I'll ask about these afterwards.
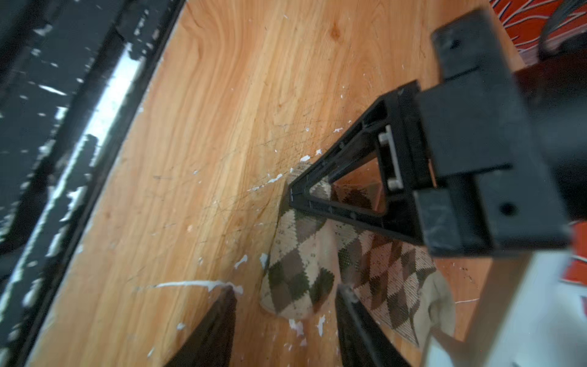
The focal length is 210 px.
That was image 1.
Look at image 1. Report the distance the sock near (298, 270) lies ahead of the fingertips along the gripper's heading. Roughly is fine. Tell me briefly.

Roughly 3 centimetres.

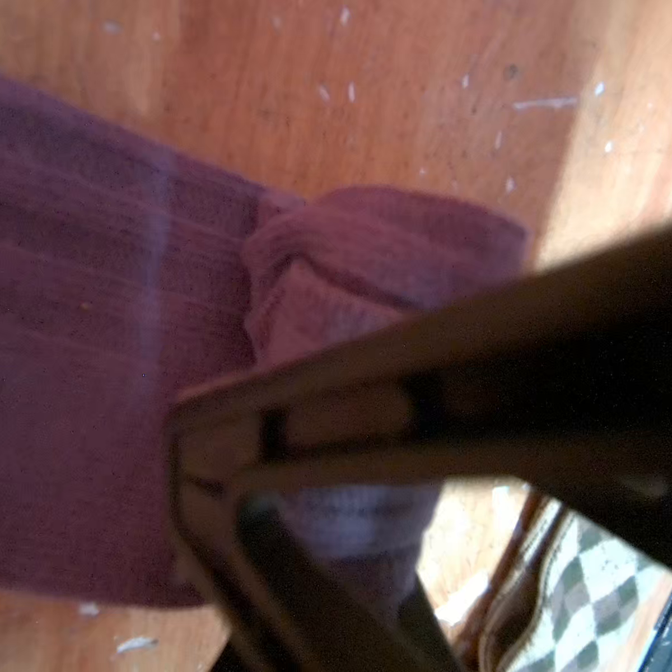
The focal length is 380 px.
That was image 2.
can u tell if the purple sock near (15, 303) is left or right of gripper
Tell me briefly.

I'm going with left.

